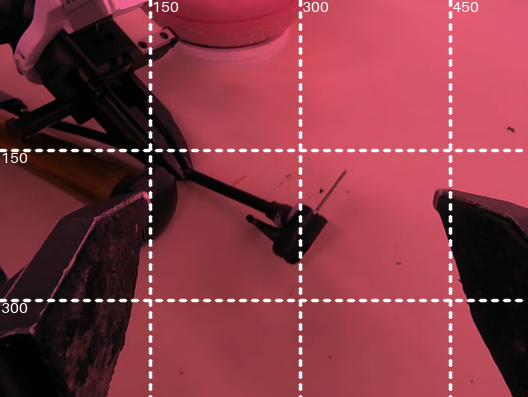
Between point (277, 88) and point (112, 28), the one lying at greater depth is point (277, 88).
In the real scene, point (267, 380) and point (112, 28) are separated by 8.1 inches, point to point.
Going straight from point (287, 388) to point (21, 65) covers 8.7 inches.
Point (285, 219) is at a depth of 8.7 inches.
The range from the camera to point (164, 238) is 8.9 inches.
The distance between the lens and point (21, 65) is 9.0 inches.
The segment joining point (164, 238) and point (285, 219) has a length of 2.6 inches.
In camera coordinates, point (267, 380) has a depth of 7.1 inches.
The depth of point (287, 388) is 7.1 inches.
